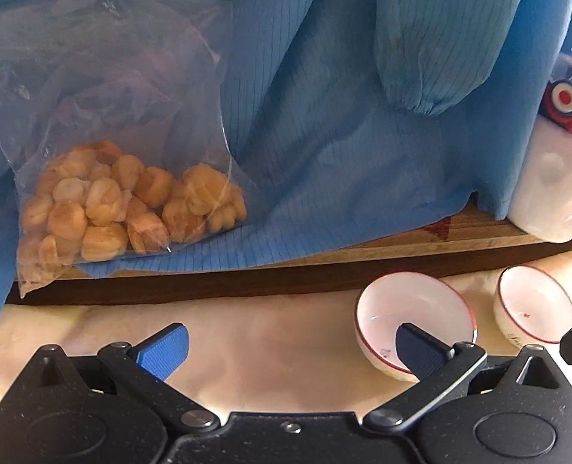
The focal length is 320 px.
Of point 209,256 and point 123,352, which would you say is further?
point 209,256

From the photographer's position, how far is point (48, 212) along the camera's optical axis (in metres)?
0.169

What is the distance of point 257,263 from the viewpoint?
19.6 cm

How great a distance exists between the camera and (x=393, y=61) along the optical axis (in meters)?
0.194

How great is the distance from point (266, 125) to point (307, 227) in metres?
0.087

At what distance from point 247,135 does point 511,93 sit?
0.665 ft

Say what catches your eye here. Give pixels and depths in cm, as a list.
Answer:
- blue garment (310,125): 24.1 cm

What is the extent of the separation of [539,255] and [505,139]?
0.167m

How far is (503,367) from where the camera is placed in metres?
0.075

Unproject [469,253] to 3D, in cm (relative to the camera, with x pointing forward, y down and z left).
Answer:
(27.3, 1.9, -17.7)

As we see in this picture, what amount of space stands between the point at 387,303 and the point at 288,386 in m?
0.094

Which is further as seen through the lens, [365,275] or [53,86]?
[365,275]

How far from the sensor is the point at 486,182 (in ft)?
0.740

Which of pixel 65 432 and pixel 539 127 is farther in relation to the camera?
pixel 539 127

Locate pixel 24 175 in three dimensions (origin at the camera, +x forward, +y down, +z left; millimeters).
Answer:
(177, -45, 194)

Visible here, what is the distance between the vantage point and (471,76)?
170 millimetres

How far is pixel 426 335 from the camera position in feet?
0.379

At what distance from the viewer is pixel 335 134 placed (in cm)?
24.2
